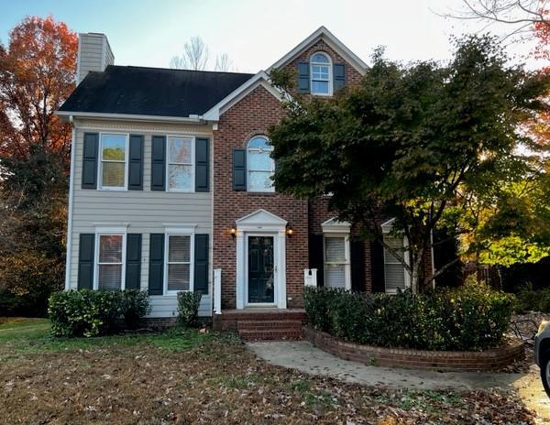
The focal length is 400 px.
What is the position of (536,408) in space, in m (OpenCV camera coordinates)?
(3.16, 2.38, 4.79)

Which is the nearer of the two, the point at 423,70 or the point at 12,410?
the point at 12,410

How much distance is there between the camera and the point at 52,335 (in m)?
9.73

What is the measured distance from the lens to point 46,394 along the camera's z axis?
16.9 ft

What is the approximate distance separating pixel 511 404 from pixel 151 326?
28.2ft

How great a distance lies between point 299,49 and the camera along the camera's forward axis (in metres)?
12.6

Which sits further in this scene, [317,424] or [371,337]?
[371,337]

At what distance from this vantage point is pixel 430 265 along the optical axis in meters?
12.3

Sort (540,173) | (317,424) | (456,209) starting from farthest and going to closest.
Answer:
(456,209)
(540,173)
(317,424)

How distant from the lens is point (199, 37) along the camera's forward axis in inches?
1085

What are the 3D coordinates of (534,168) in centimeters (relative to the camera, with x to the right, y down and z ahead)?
(461, -79, 704)

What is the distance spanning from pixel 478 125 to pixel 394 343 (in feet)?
12.8

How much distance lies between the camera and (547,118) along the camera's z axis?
352 inches

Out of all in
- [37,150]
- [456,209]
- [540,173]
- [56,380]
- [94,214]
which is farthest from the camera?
[37,150]

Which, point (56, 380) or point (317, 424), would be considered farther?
point (56, 380)

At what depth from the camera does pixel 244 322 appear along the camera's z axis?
959cm

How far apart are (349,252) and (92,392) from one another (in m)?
8.12

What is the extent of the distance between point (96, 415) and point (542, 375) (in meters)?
5.50

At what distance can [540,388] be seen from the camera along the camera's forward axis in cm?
557

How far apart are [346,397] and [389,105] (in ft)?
15.6

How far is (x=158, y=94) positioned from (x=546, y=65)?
39.2 feet

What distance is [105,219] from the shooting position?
1098cm

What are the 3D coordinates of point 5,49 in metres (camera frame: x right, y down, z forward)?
(-15.01, -9.13, 22.12)
